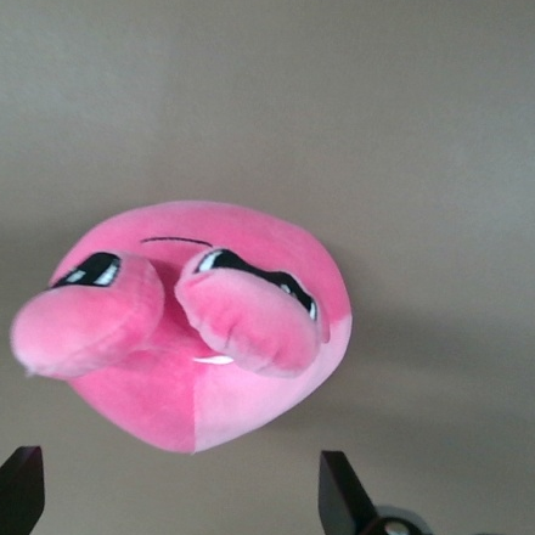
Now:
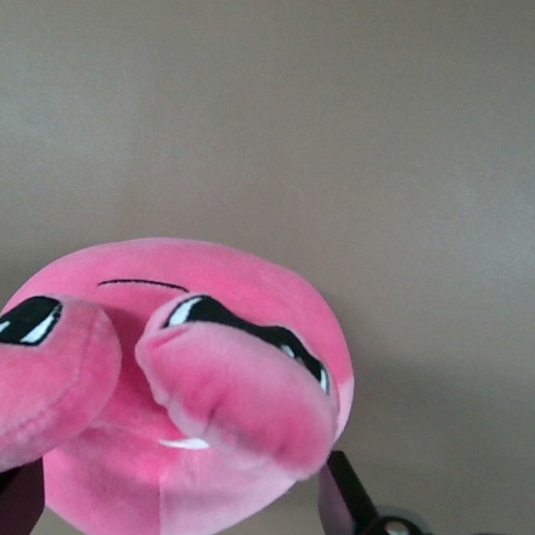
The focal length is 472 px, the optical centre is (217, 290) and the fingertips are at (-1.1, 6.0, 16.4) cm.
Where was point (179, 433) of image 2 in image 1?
[207, 350]
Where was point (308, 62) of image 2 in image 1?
[315, 35]
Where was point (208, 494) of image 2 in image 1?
[231, 400]
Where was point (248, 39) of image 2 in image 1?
[261, 16]
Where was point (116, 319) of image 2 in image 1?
[158, 268]
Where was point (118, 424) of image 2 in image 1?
[161, 347]
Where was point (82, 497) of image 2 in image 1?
[134, 405]
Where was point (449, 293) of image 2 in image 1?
[442, 242]
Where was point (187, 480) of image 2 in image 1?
[215, 389]
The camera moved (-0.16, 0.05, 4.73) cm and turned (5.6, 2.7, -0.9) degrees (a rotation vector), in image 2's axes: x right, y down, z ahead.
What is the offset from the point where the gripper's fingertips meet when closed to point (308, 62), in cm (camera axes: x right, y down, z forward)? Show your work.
Same point in image 1: (315, 35)
Lens distortion: small
Without the rotation = (315, 35) rotated by (-5.6, -2.7, 0.9) degrees = (292, 95)
Parallax in y = 95 - 62 = 33 px
Pixels from centre = 95 - 290 = -195 px
Depth = (focal length × move down - pixels from centre × move ahead) / parallax = (472 × 0.05 - (-195) × 4.73) / 33 = (23.6 - (-922.35)) / 33 = 945.95 / 33 = 28.7 cm
Right of the camera ≈ 5.6 cm
Down from the camera ≈ -14.0 cm
From the fingertips = (right, down, depth) - fingertips = (5.6, -14.0, 28.7) - (-1.1, 6.0, 16.4) = (6.7, -20.0, 12.3) cm
Would the fingertips close on that exact spot? no
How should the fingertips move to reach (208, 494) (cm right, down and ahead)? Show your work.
Same point in image 1: (231, 400)
Lens distortion: small
Without the rotation = (231, 400) rotated by (-5.6, -2.7, 0.9) degrees = (207, 450)
Parallax in y = 450 - 494 = -44 px
Pixels from centre = 450 - 290 = 160 px
Depth = (focal length × move down - pixels from centre × move ahead) / parallax = (472 × 0.05 - 160 × 4.73) / (-44) = (23.6 - 756.8) / (-44) = -733.2 / (-44) = 16.7 cm
Right of the camera = (x - centre x) × depth / focal length = (208 - 217) × 16.7 / 472 = -0.3 cm
Down from the camera = (y - centre y) × depth / focal length = (494 - 290) × 16.7 / 472 = 7.2 cm
From the fingertips = (right, down, depth) - fingertips = (-0.3, 7.2, 16.7) - (-1.1, 6.0, 16.4) = (0.8, 1.2, 0.3) cm
Would the fingertips close on that exact spot? maybe
